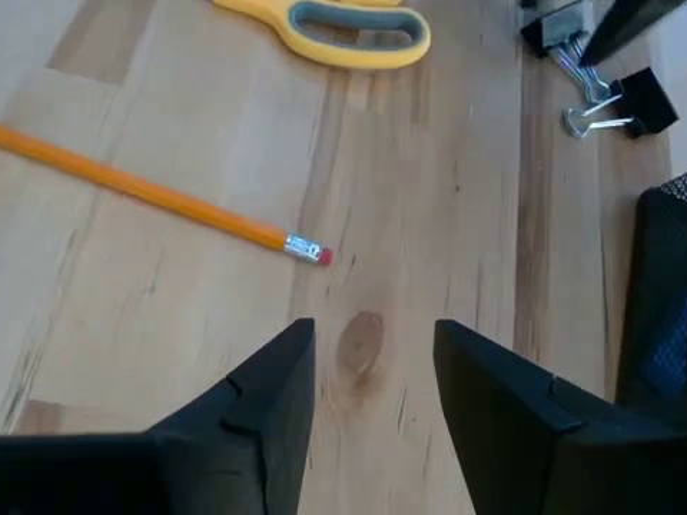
Input: In gripper-forward terms, how far away is the black binder clip at pixel x=639, y=100 from the tips (inches)? Number only.
Output: 6.3
Input: sideways move needed to align with the black binder clip at pixel x=639, y=100 (inches)?
Output: right: 5.8
